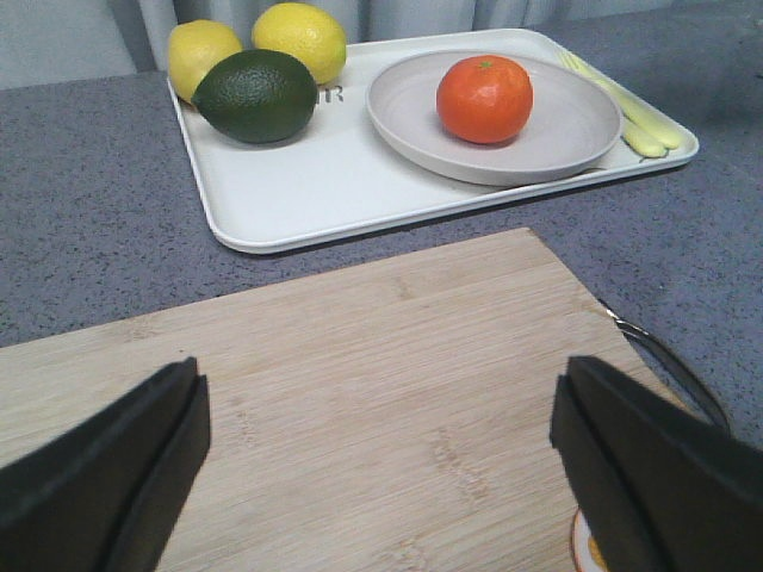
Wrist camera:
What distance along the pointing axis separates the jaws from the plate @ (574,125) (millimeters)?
398 millimeters.

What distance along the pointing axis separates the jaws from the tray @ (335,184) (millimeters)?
303 millimeters.

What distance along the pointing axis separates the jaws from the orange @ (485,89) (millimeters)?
335 millimeters.

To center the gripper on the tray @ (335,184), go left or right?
Left.

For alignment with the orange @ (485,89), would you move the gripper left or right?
Right.

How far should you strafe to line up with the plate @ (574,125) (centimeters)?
16.5 centimeters right.

